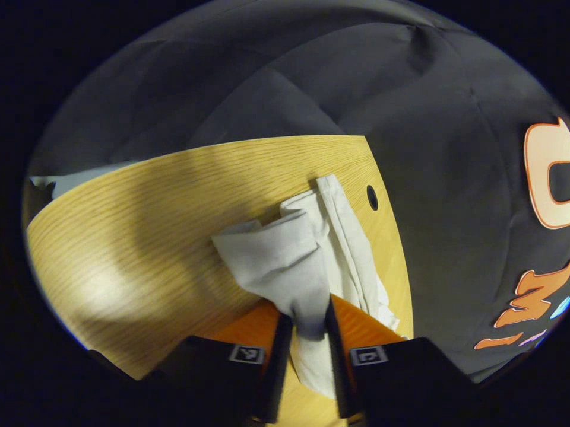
distance camera the spot at <180, 244>
Use a full sentence. Answer: The camera is separated from the spot at <180, 244> by 92 millimeters.
Compute the depth of the spot at <173, 198> in camera coordinates. Use a full sentence. Answer: Along the camera's viewing axis, the spot at <173, 198> is 93 millimeters out.
distance from camera to the spot at <257, 247>? Use a full sentence. Answer: As far as I can tell, the spot at <257, 247> is 110 millimeters from the camera.
Can you tell how far the spot at <294, 324> is from the camera? Use a full sentence. Answer: The picture puts the spot at <294, 324> at a depth of 100 millimeters.
Which is closer to where the photo was taken from, the spot at <385, 344> or the spot at <219, 137>? Use a full sentence. Answer: The spot at <385, 344> and the spot at <219, 137> differ in depth, and the closer of them is the spot at <385, 344>.
